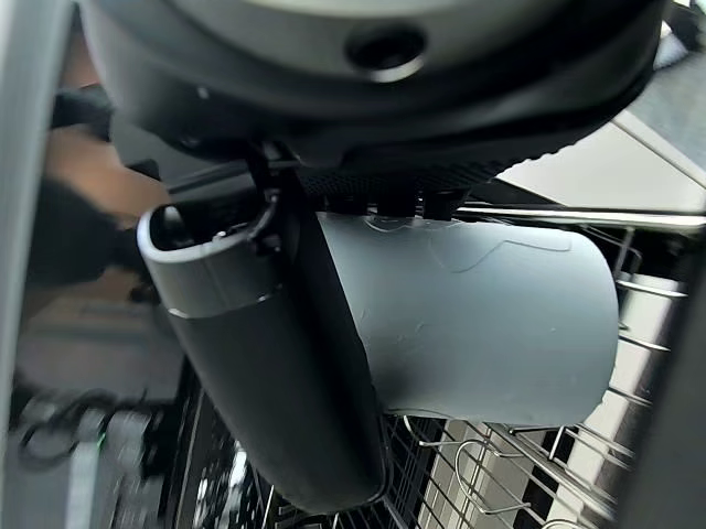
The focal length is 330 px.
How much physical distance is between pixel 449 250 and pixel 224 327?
74 mm

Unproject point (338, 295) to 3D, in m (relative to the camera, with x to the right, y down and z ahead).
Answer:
(-0.003, 0.004, 0.073)

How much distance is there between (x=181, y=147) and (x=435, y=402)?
0.315 feet

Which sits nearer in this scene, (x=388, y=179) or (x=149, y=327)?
(x=388, y=179)

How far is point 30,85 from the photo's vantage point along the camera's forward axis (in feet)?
0.561

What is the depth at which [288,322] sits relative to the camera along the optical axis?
6.2 cm

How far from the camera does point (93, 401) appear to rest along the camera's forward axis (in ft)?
0.726

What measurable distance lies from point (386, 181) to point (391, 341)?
4.6 cm

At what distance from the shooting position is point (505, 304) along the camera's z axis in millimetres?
105

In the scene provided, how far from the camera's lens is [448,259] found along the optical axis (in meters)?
0.106

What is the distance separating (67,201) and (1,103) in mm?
55

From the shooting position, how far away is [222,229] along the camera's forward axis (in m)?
0.060

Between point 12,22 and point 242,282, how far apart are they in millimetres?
220

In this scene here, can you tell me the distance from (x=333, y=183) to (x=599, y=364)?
0.095 meters

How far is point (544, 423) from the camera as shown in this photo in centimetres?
10.6

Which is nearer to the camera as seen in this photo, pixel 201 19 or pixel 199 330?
pixel 201 19

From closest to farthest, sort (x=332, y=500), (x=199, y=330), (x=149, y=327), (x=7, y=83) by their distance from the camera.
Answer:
(x=199, y=330), (x=332, y=500), (x=7, y=83), (x=149, y=327)

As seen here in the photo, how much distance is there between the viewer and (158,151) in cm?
5.5

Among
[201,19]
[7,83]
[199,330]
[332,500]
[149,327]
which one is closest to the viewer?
[201,19]

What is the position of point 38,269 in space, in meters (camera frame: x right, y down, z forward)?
(-0.186, -0.005, 0.198)

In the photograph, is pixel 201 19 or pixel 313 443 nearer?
pixel 201 19

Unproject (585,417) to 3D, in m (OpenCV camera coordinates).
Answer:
(0.073, 0.043, 0.103)

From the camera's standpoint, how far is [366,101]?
0.047m
